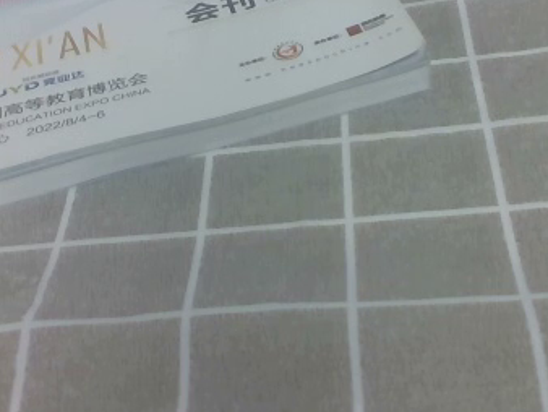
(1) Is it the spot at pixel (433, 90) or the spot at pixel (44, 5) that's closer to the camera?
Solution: spot at pixel (433, 90)
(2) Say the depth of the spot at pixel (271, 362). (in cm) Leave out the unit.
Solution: 26.5
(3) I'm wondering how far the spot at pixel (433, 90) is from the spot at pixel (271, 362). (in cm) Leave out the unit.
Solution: 12.0
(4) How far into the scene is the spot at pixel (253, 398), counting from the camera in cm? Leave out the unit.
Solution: 25.8
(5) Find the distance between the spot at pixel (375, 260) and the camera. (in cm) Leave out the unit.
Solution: 28.4
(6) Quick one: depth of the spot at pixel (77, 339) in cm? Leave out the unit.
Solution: 28.3
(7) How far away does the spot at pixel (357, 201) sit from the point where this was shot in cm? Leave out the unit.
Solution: 30.2
